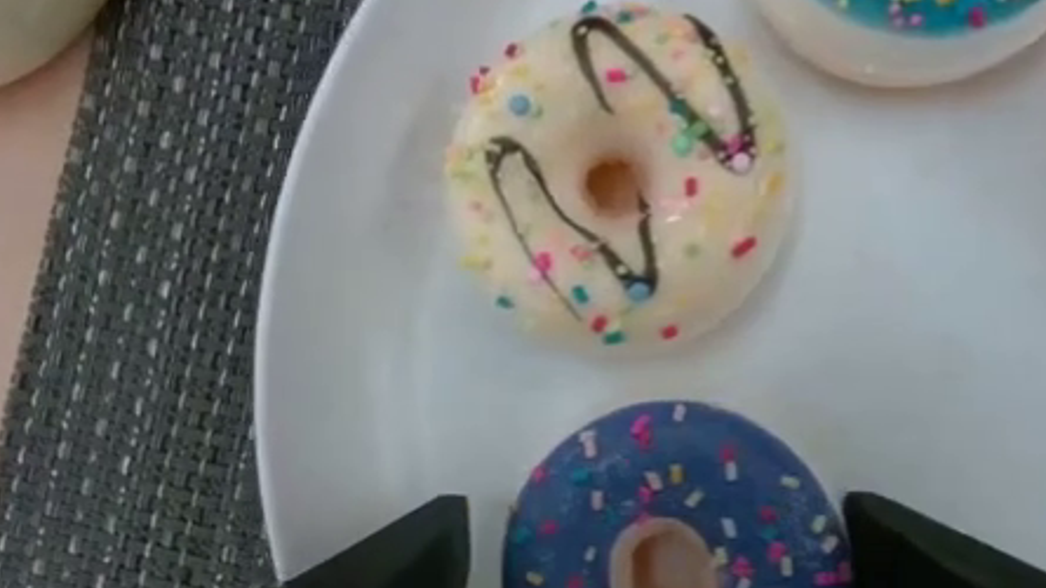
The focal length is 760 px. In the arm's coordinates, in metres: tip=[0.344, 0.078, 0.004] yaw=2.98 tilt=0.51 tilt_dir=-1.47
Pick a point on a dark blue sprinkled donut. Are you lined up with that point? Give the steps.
Dark blue sprinkled donut: at (675, 575)
Spot straight below the gripper: (663, 533)
Error right in the image ≈ 0.002 m
Error up in the image ≈ -0.005 m
Image right, in the arm's axes = (cos(yaw), sin(yaw)) = (cos(2.98), sin(2.98)) = (-0.987, 0.161)
Image up, in the arm's axes = (-sin(yaw), cos(yaw)) = (-0.161, -0.987)
Move = error right · image right + error up · image up = 0.002 · (-0.987, 0.161) + (-0.005) · (-0.161, -0.987) = (-0.001, 0.005) m
Target = tip + move = (0.344, 0.078) + (-0.001, 0.005) = (0.343, 0.083) m
Distance to move = √((-0.001)² + 0.005²) = 0.005 m
Lined up (within 0.02 m)? 0.005 < 0.02, so yes
